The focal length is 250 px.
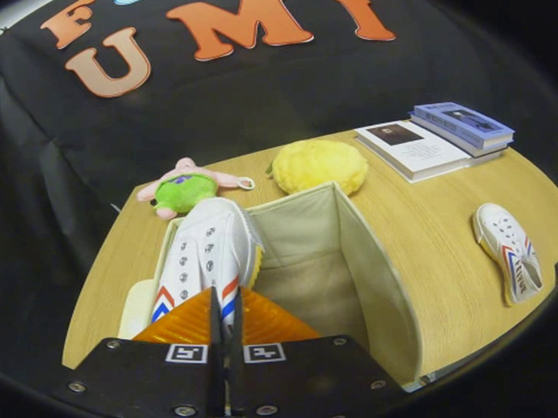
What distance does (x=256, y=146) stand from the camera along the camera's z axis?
0.805 m

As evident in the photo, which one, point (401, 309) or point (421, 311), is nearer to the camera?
point (401, 309)

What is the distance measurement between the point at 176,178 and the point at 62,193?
676 mm

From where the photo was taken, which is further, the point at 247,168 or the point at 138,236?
the point at 247,168

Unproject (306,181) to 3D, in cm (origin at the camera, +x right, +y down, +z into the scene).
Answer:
(4.6, -5.2, 40.2)

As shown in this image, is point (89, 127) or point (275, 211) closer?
point (275, 211)

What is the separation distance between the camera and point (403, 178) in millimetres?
448

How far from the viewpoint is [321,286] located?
0.292 metres

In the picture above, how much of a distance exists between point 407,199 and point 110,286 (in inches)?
23.15

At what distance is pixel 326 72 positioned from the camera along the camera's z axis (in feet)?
2.099

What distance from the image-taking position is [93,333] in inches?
11.44

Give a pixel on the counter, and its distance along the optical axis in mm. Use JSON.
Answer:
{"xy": [439, 226], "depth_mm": 333}

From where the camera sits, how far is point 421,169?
0.415 metres

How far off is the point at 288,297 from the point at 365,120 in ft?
2.363

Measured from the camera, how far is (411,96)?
2.293 ft

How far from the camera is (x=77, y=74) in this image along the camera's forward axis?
0.493 m

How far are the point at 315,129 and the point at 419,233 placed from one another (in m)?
0.564

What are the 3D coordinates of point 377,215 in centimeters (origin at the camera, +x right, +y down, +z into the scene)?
(16.6, 1.2, 39.1)
